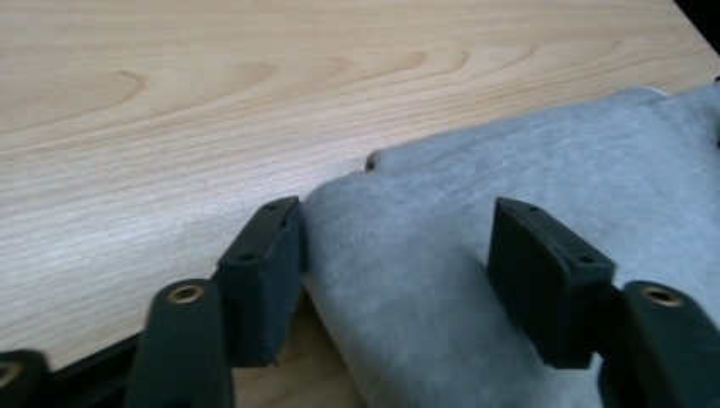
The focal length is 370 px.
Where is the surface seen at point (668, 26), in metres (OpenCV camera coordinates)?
(0.295, -0.170, 0.351)

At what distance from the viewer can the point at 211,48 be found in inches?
5.90

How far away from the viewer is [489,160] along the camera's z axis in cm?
13.2

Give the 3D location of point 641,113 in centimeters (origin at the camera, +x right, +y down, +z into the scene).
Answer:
(15.2, -4.9, 19.8)

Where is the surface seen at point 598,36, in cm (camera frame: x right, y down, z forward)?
(18.8, -13.2, 28.8)

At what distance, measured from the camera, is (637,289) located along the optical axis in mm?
63

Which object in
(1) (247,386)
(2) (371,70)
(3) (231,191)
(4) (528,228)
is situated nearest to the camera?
(4) (528,228)

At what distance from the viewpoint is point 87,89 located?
124 millimetres

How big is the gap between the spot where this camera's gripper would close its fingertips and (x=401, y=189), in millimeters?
17

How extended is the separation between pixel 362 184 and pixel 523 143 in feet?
0.288

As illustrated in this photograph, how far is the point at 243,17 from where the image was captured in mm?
163

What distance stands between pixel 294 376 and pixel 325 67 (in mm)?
128

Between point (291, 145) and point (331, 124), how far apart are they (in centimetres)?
2.2

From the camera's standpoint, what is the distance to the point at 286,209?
0.088m

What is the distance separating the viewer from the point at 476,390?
0.076m

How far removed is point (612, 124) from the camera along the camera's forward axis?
0.186m

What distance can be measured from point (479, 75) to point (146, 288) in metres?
0.192

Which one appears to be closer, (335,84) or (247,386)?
(247,386)

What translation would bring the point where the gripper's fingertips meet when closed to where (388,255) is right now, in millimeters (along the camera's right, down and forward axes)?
(-3, 5, -25)

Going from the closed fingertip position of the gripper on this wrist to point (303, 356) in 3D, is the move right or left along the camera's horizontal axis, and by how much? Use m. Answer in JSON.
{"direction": "left", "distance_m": 0.028}

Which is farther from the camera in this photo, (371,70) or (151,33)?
(371,70)

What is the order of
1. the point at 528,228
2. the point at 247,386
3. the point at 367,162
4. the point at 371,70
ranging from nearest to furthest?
the point at 528,228 < the point at 247,386 < the point at 367,162 < the point at 371,70

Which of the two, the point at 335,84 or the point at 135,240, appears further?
the point at 335,84

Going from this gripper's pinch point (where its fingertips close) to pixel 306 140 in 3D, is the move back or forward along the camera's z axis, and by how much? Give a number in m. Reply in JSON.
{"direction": "forward", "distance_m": 0.035}

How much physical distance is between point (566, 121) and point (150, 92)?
0.180 meters

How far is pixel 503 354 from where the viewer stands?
82 millimetres

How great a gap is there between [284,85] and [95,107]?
68 mm
